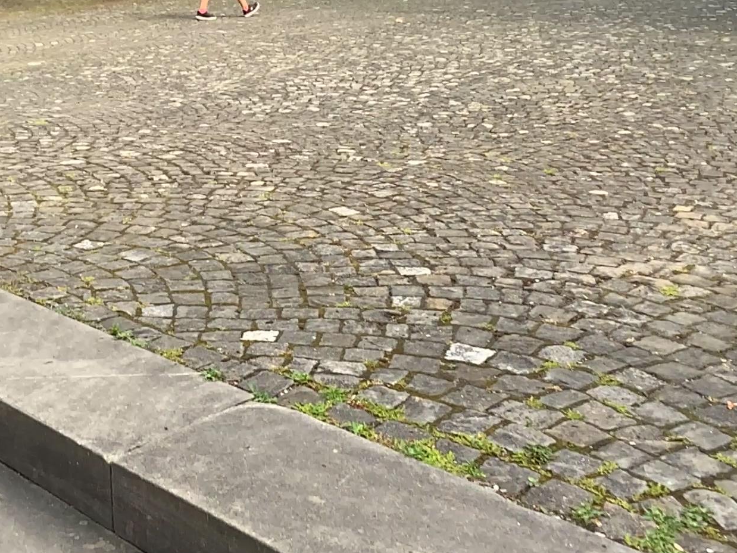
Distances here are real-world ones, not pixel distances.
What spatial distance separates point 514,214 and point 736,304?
3.40ft

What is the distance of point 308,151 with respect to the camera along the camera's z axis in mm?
4375

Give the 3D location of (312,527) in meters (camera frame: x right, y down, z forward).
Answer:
(-0.08, 0.38, 1.44)

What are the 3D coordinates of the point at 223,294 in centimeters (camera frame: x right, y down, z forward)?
(-39, 5, 254)

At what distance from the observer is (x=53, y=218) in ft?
10.6

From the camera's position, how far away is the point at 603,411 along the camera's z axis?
1.91 metres

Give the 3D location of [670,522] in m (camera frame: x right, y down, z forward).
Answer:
(0.46, 0.38, 1.51)

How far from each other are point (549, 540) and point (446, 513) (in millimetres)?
161

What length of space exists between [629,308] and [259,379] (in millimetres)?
1073

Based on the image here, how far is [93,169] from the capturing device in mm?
4005

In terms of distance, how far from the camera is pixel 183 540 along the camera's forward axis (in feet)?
5.02

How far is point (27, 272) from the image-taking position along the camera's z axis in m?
2.65

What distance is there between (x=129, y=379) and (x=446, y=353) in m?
0.72

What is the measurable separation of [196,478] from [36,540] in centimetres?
33

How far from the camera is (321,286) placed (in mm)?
2652

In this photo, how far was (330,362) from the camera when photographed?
212 centimetres

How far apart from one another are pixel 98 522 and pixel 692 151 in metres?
3.86

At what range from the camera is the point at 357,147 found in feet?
14.7
